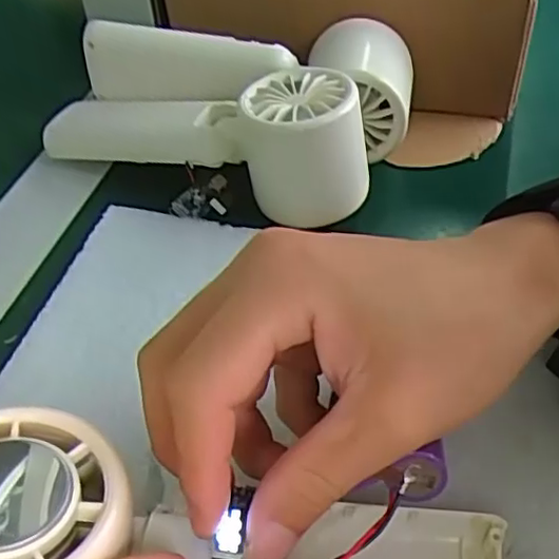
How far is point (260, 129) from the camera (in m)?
0.309
